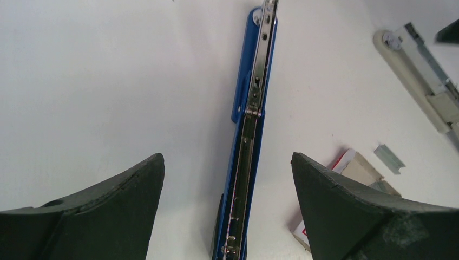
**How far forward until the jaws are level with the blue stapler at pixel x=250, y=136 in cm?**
5.1 centimetres ahead.

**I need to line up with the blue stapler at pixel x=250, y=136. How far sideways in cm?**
Maybe 2.0 centimetres right.

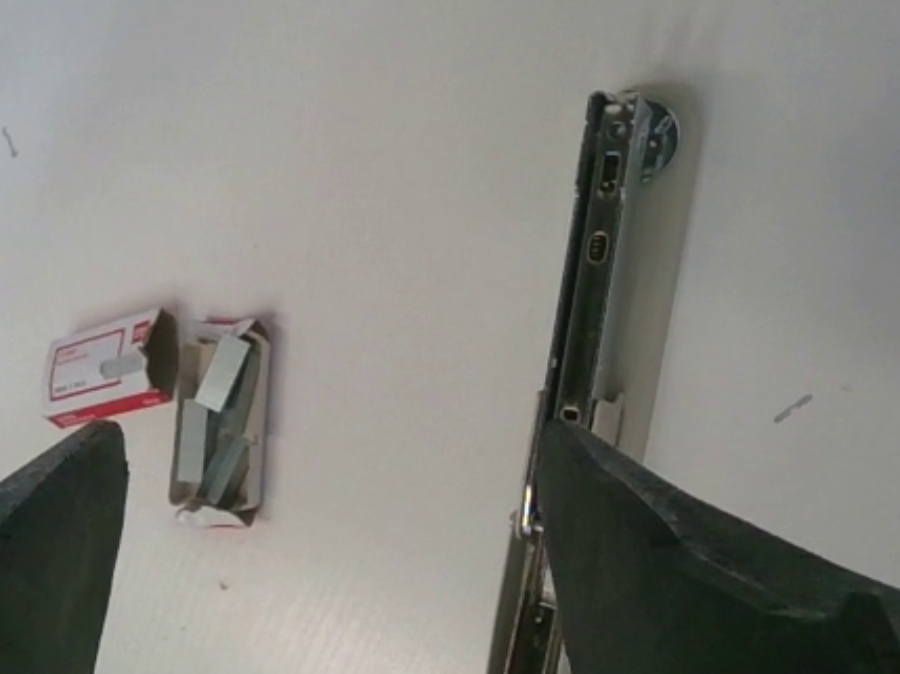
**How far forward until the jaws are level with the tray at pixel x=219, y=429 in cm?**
12.0 centimetres ahead.

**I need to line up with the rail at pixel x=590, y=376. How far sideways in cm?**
Maybe 7.6 centimetres right.

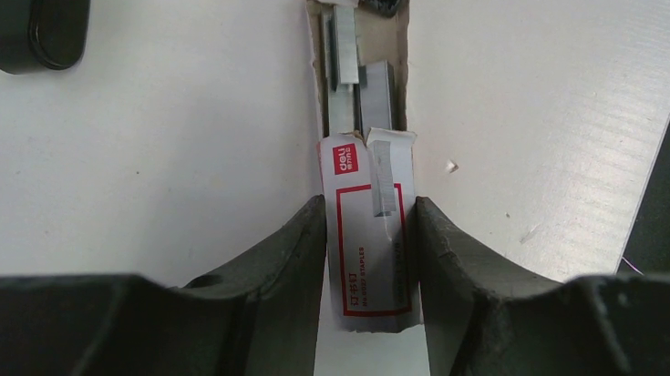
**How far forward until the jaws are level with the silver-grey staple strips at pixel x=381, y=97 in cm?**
3.8 centimetres ahead.

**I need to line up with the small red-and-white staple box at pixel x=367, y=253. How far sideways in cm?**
Maybe 0.1 centimetres left.

